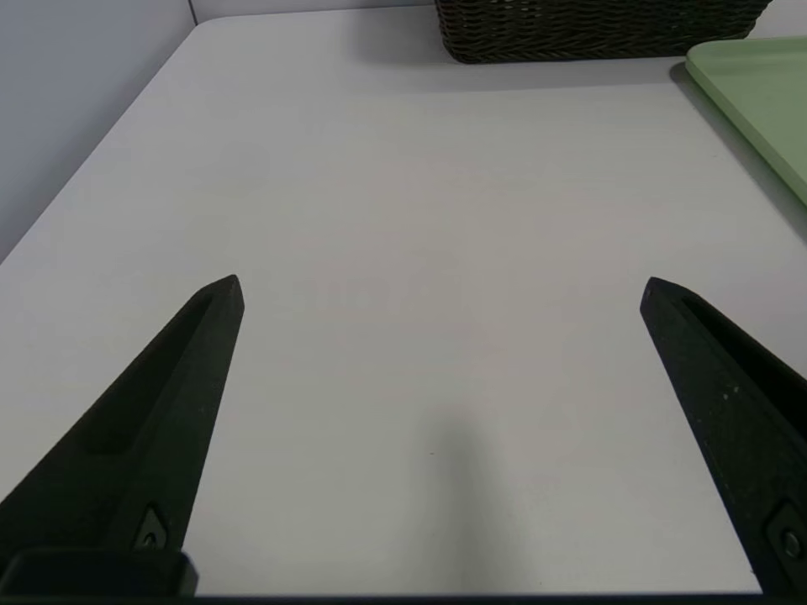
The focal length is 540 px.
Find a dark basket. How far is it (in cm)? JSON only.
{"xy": [495, 30], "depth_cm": 41.2}
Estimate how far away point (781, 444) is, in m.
0.077
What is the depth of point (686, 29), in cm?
40.7
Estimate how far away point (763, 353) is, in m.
0.091
